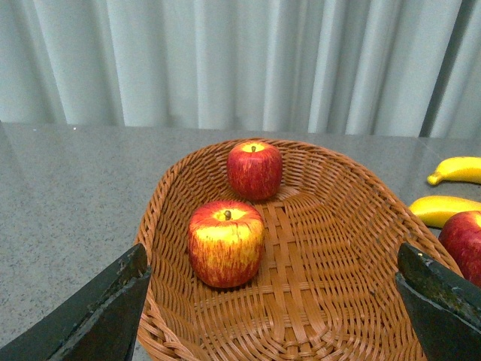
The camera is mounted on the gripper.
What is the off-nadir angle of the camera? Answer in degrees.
61 degrees
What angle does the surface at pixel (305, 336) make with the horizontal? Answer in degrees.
3 degrees
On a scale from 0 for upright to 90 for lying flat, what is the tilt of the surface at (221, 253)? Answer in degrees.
12 degrees
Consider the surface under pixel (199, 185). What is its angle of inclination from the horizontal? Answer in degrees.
58 degrees
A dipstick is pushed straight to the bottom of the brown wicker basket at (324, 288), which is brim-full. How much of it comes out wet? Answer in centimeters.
5.5 centimetres
